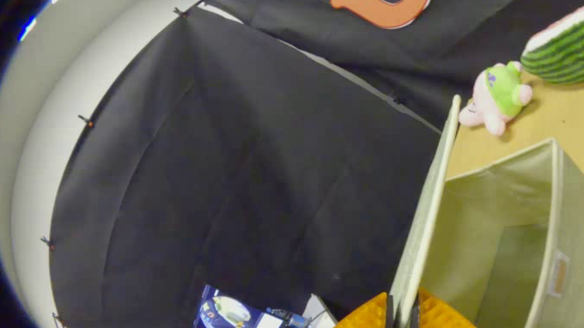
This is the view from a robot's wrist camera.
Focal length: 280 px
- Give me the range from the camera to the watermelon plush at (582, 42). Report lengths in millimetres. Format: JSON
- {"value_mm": 235}
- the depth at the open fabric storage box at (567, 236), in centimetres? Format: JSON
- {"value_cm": 13.5}
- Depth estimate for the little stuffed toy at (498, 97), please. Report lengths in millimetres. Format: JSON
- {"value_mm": 477}
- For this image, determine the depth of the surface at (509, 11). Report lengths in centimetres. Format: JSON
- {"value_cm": 47.9}
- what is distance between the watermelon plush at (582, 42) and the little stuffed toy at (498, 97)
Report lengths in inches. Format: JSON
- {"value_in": 10.1}
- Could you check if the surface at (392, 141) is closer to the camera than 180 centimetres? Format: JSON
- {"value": true}
